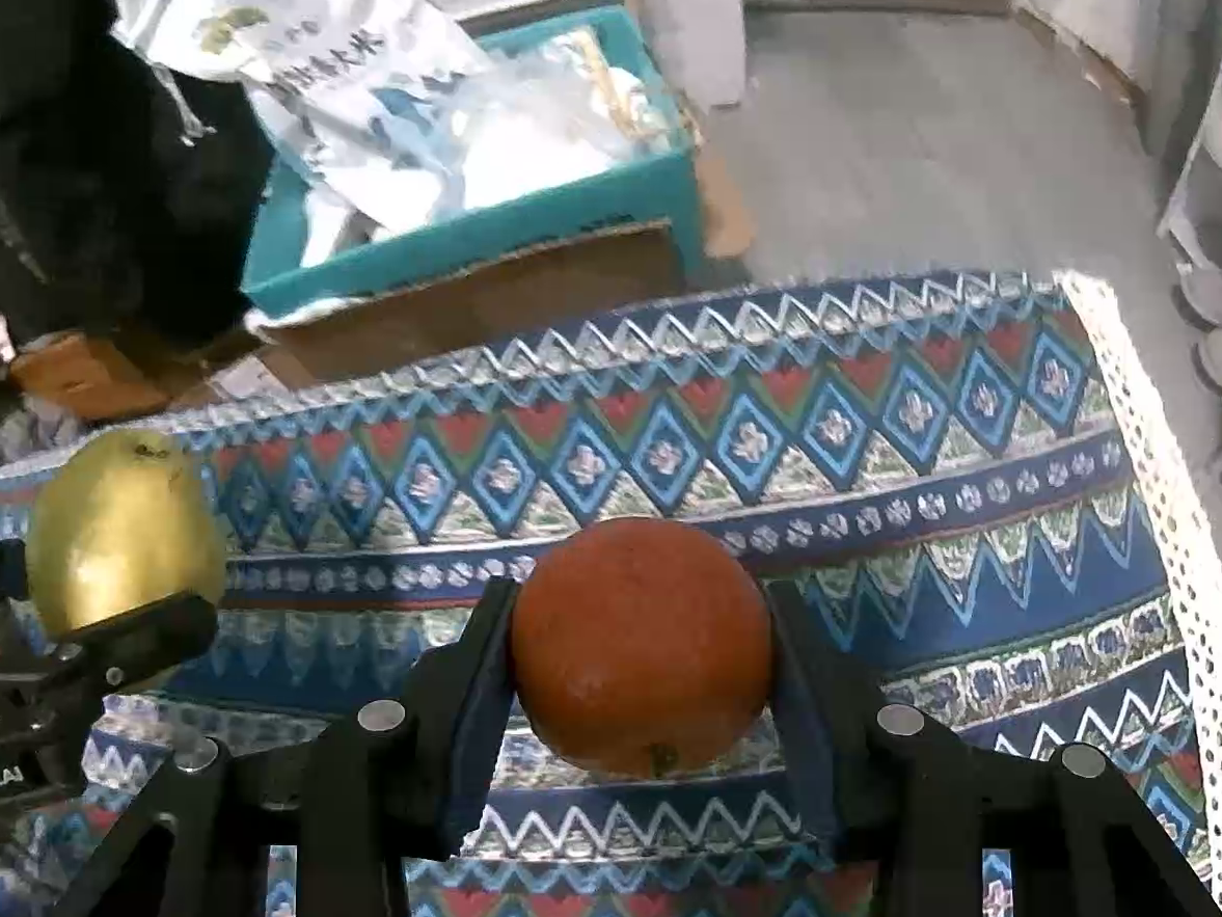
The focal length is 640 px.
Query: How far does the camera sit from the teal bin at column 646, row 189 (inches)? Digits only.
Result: 16.5
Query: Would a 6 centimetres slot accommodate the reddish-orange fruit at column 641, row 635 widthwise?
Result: Yes.
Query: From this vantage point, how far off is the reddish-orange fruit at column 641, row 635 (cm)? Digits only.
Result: 9.1
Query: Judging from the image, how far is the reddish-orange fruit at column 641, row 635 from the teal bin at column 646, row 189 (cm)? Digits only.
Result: 38.3
